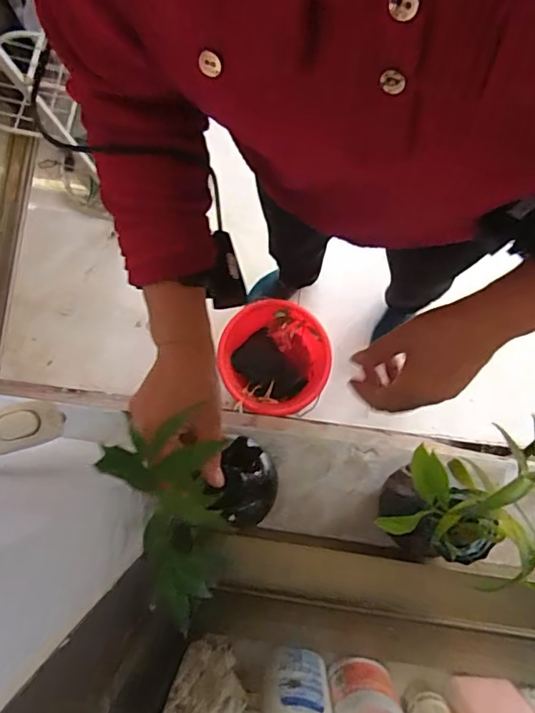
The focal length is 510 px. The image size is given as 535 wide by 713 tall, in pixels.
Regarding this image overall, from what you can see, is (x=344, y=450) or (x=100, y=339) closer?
(x=344, y=450)

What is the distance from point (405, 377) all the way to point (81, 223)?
4.108 feet

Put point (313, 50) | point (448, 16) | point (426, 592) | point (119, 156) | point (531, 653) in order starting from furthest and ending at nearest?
point (426, 592), point (531, 653), point (119, 156), point (313, 50), point (448, 16)

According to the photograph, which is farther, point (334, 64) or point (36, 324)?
point (36, 324)

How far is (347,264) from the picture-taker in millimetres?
1344

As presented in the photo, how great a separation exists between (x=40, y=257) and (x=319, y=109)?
1.315 meters

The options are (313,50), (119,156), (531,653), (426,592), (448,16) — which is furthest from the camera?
(426,592)

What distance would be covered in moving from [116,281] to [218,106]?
1.181 meters

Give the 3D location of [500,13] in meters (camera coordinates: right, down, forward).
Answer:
(0.093, -0.137, 0.204)

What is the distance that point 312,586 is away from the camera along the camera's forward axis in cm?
61.6

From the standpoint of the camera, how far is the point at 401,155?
0.284 metres

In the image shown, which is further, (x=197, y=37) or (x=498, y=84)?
(x=197, y=37)

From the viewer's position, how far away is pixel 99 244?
144.0 centimetres

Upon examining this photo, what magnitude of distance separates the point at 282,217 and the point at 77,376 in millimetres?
778

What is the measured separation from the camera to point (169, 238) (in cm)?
44.4

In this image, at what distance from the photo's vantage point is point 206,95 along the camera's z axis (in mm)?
299

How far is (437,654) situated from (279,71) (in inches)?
22.84

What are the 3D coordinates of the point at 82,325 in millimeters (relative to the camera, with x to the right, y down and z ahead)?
(-503, -85, 1395)

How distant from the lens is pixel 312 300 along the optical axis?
1.357 metres

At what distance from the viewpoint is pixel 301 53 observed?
0.250 m

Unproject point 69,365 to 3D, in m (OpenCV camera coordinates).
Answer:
(-0.527, 0.023, 1.366)

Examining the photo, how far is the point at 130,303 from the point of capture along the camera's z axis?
139.9 centimetres

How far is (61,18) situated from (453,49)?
0.816ft
